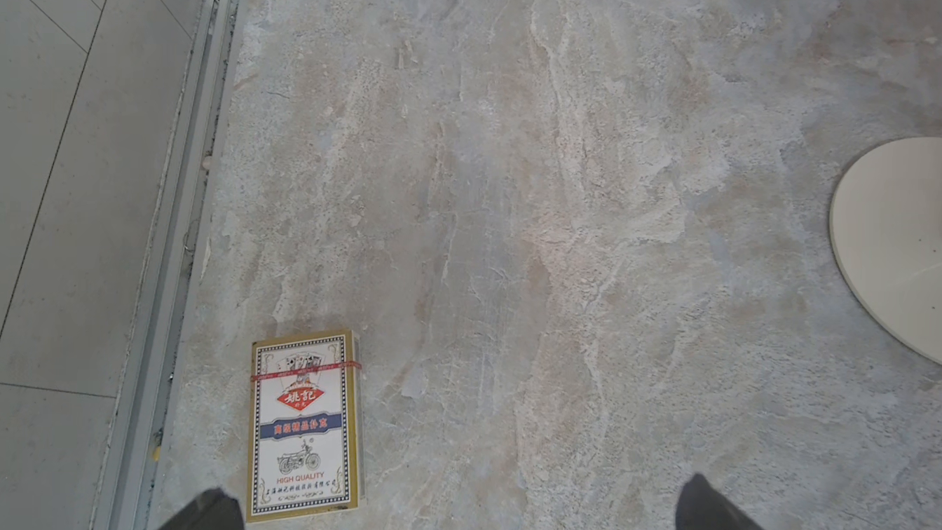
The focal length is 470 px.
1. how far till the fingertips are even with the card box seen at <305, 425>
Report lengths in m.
0.121m
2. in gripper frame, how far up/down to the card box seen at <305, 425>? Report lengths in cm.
10.9cm down
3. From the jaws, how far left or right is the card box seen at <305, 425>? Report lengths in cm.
8.4cm to the left
